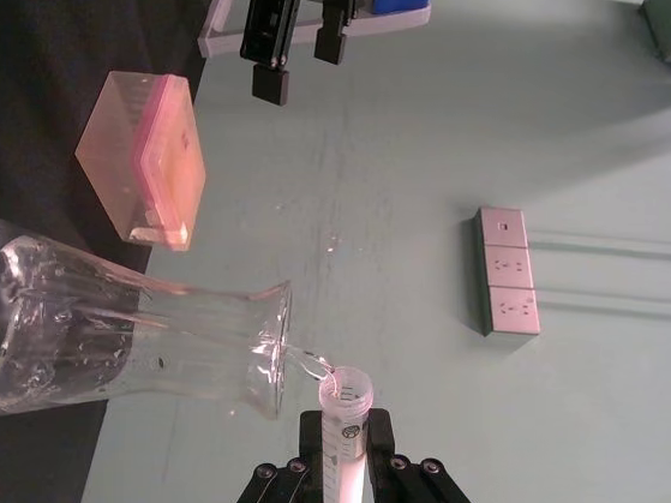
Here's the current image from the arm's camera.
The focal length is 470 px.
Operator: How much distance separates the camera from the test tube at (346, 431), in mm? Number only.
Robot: 150
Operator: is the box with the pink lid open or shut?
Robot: shut
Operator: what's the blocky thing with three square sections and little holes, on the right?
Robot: a power strip
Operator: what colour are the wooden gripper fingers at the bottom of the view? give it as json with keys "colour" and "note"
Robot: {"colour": "black", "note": "the fingers don't look wooden, they're dark with screws or bolts on them"}
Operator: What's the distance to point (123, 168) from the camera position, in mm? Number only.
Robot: 302
